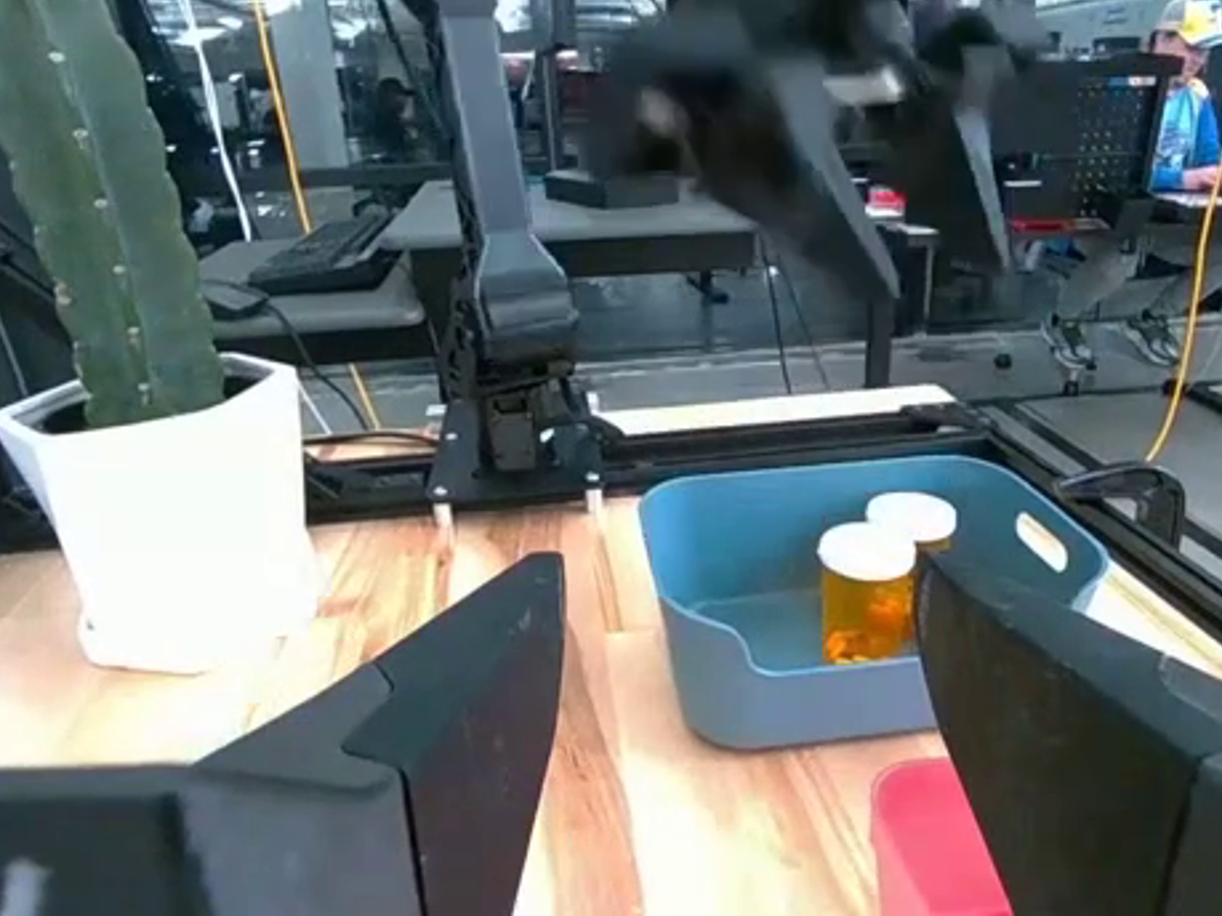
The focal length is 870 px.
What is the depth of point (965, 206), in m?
0.313
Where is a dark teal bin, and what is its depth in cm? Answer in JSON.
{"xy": [733, 525], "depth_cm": 48.8}
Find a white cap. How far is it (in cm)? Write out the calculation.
Pixel: (869, 555)
Opposite edges: (818, 552), (914, 552)
Size in pixels = 914 - 818 = 96 px
Physical size ≈ 4.6 cm
Distance = focal length × physical size / size in pixels = 870 × 4.6 / 96 = 41.7 cm
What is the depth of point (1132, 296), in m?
3.074
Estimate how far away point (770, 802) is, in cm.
36.2
